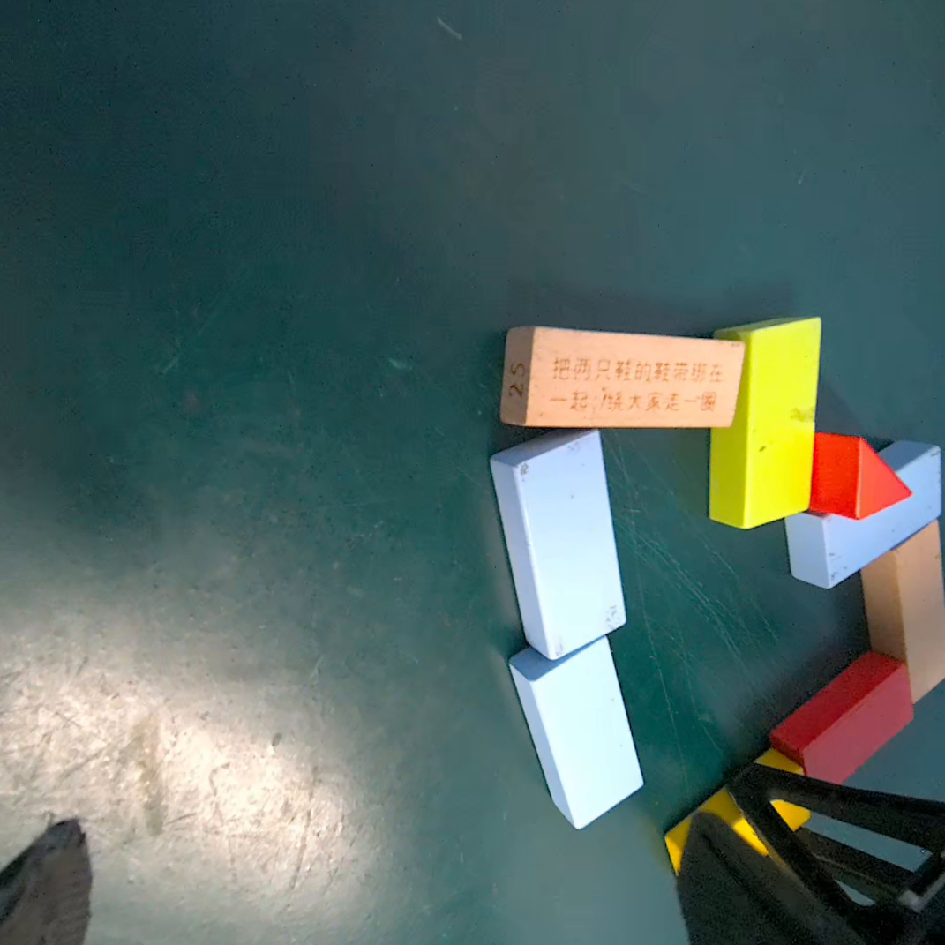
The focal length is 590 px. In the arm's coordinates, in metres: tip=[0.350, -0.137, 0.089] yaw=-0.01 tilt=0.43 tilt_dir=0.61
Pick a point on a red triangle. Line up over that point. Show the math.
Red triangle: at (856, 484)
Where the gripper would land: (296, 597)
Offset right in the image ≈ 0.172 m
Offset up in the image ≈ 0.022 m
Image right, in the arm's axes = (cos(yaw), sin(yaw)) = (cos(-0.01), sin(-0.01)) = (1.000, -0.010)
Image up, in the arm's axes = (-sin(yaw), cos(yaw)) = (0.010, 1.000)
Move = offset right × image right + offset up × image up = 0.172 × (1.000, -0.010) + 0.022 × (0.010, 1.000) = (0.172, 0.020) m
Goal = tip + move = (0.350, -0.137) + (0.172, 0.020) = (0.522, -0.117) m
Distance to move = √(0.172² + 0.020²) = 0.173 m
Lined up before moving (within 0.02 m)? 0.173 ≥ 0.02, so no
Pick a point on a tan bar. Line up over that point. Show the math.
Tan bar: at (580, 378)
Where the gripper would land: (296, 597)
Offset right in the image ≈ 0.076 m
Offset up in the image ≈ 0.055 m
Image right, in the arm's axes = (cos(yaw), sin(yaw)) = (cos(-0.01), sin(-0.01)) = (1.000, -0.010)
Image up, in the arm's axes = (-sin(yaw), cos(yaw)) = (0.010, 1.000)
Move = offset right × image right + offset up × image up = 0.076 × (1.000, -0.010) + 0.055 × (0.010, 1.000) = (0.077, 0.054) m
Goal = tip + move = (0.350, -0.137) + (0.077, 0.054) = (0.427, -0.083) m
Distance to move = √(0.077² + 0.054²) = 0.094 m
Lined up before moving (within 0.02 m)? 0.094 ≥ 0.02, so no
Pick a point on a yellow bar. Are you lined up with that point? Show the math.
Yellow bar: at (761, 452)
Where the gripper would land: (296, 597)
Offset right in the image ≈ 0.146 m
Offset up in the image ≈ 0.030 m
Image right, in the arm's axes = (cos(yaw), sin(yaw)) = (cos(-0.01), sin(-0.01)) = (1.000, -0.010)
Image up, in the arm's axes = (-sin(yaw), cos(yaw)) = (0.010, 1.000)
Move = offset right × image right + offset up × image up = 0.146 × (1.000, -0.010) + 0.030 × (0.010, 1.000) = (0.146, 0.029) m
Goal = tip + move = (0.350, -0.137) + (0.146, 0.029) = (0.496, -0.108) m
Distance to move = √(0.146² + 0.029²) = 0.149 m
Lined up (within 0.02 m)? 0.149 ≥ 0.02, so no
